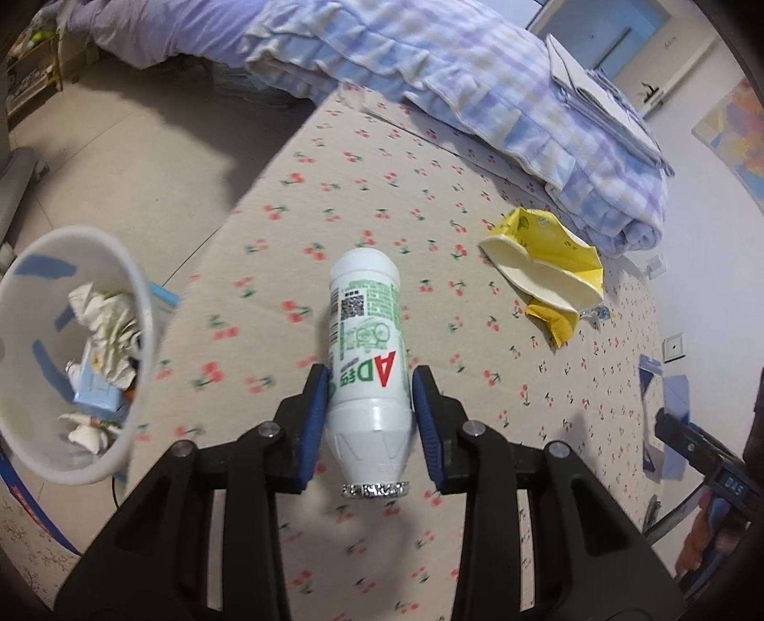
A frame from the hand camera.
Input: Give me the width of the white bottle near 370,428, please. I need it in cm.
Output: Approximately 3.0 cm.
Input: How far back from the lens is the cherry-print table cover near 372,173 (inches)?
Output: Approximately 9.7 in.
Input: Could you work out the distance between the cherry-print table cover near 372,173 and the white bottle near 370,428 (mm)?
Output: Approximately 218 mm.
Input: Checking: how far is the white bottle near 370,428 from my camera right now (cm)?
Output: Approximately 9.3 cm.
